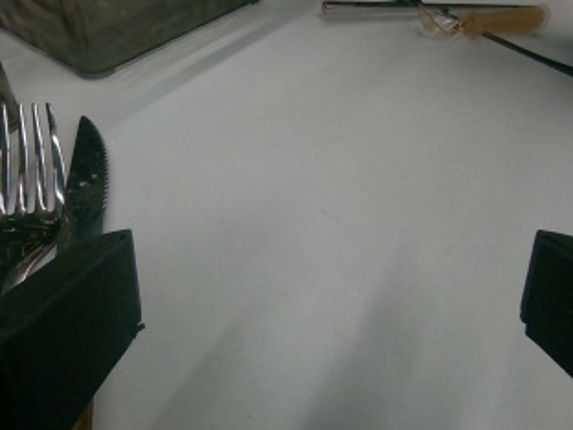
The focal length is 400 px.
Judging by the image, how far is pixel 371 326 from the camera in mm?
142

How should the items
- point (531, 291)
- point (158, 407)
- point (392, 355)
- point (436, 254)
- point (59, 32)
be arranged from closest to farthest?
point (531, 291)
point (158, 407)
point (392, 355)
point (436, 254)
point (59, 32)

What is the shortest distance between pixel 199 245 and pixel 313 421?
73 millimetres

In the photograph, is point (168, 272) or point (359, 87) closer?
point (168, 272)

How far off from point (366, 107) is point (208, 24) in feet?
0.374

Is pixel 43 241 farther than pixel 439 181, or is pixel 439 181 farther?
pixel 439 181

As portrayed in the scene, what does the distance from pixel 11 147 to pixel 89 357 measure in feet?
0.448

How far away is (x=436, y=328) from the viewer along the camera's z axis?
0.145 meters

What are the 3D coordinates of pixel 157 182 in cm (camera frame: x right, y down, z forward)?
(-5.4, -1.3, 16.7)

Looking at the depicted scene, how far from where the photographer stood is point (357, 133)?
0.208 m

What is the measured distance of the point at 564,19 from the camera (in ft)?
1.170

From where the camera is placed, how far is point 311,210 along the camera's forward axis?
0.170 meters

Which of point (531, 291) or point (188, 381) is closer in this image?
point (531, 291)

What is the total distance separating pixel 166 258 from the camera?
0.478ft

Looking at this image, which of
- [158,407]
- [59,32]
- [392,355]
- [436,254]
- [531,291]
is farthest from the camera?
[59,32]

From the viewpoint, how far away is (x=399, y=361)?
0.442 feet

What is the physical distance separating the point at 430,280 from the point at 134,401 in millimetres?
113

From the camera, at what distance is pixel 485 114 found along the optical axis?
0.238 meters

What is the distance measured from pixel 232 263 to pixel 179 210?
32 mm

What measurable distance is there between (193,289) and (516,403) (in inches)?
4.59

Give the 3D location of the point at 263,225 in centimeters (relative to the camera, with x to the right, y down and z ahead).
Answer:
(-0.9, 0.4, 16.2)

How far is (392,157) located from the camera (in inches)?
7.90

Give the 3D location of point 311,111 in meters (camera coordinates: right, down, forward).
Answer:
(0.013, -0.055, 0.213)
